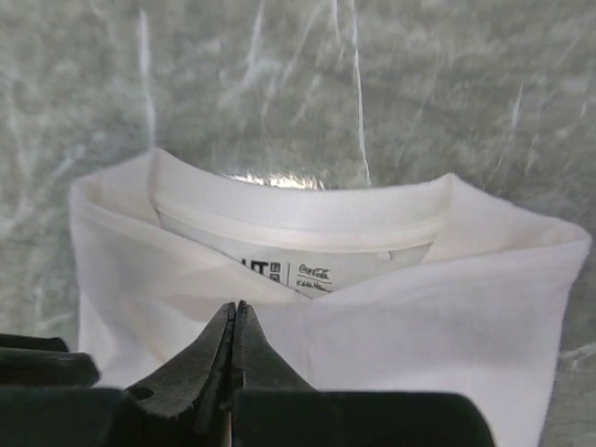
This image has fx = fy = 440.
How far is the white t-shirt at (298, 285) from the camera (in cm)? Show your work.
Real size ≈ 24.2 cm
Opposite edges: (70, 215), (555, 364)
Size in the image = √((555 - 70)² + (364 - 215)²) = 507 px
Depth = focal length · real size / size in the image = 440 · 24.2 / 507 = 21.0 cm
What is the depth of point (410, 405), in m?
0.033
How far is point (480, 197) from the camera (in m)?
0.185
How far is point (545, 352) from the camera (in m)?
0.182
